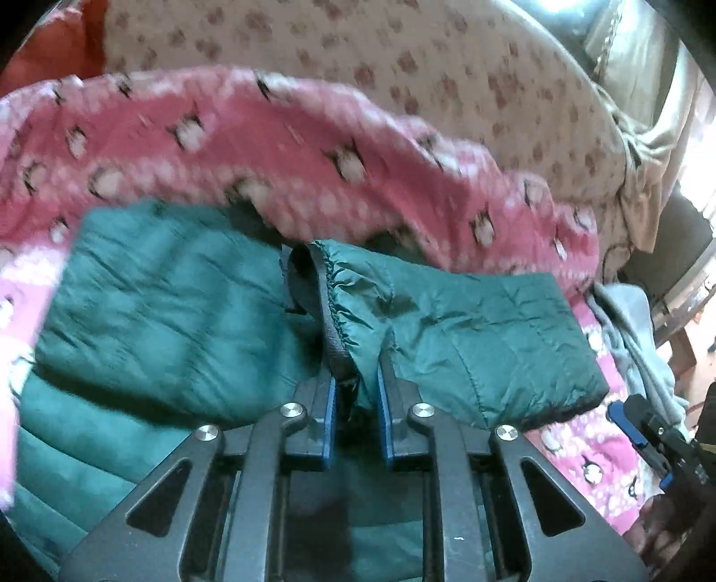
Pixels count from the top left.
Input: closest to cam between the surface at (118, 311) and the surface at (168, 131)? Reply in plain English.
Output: That's the surface at (118, 311).
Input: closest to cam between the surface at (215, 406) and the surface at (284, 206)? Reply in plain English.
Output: That's the surface at (215, 406).
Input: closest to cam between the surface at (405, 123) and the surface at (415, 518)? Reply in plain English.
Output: That's the surface at (415, 518).
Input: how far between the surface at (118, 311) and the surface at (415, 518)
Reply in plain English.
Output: 239 mm or so.
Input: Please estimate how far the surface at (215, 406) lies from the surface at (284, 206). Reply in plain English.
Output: ~213 mm
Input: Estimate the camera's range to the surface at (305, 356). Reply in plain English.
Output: Looks like 174 mm.
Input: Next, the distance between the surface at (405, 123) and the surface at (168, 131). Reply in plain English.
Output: Best guess: 264 mm.
